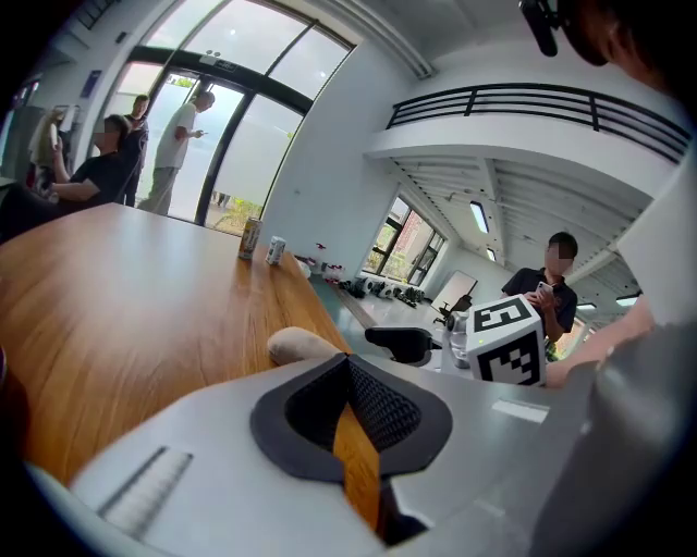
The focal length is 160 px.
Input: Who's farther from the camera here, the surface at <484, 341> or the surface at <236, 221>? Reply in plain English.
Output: It would be the surface at <236, 221>.
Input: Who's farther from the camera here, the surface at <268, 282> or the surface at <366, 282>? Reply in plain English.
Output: It would be the surface at <366, 282>.
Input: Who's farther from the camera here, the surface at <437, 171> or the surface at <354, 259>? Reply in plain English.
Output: It would be the surface at <354, 259>.
